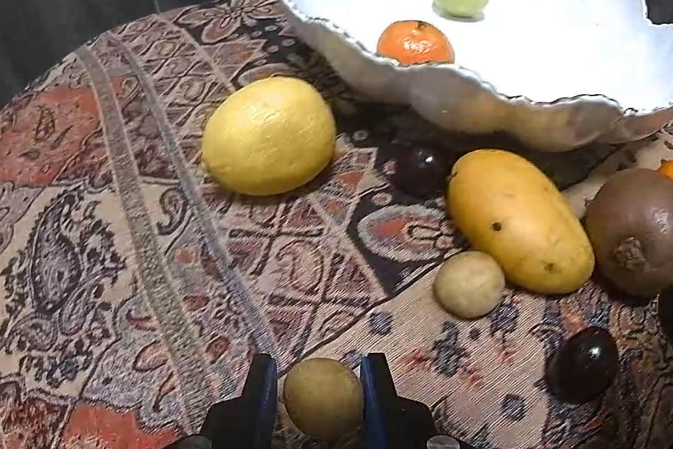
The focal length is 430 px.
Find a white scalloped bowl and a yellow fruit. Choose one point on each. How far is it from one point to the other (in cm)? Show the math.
White scalloped bowl: at (564, 62), depth ≈ 26.2 cm
Yellow fruit: at (270, 137), depth ≈ 17.5 cm
Difference in the image plane ≈ 22.9 cm
Depth difference = 26.2 - 17.5 = 8.7 cm
Straight-line distance = sqrt(difference in the image plane^2 + depth difference^2) = sqrt(22.9^2 + 8.7^2) = 24.5 cm
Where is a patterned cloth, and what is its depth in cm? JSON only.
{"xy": [107, 295], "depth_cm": 17.9}
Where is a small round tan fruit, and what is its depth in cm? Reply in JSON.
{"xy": [324, 401], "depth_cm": 10.4}
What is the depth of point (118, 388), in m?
0.15
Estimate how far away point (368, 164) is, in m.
0.22
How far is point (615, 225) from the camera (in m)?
0.14
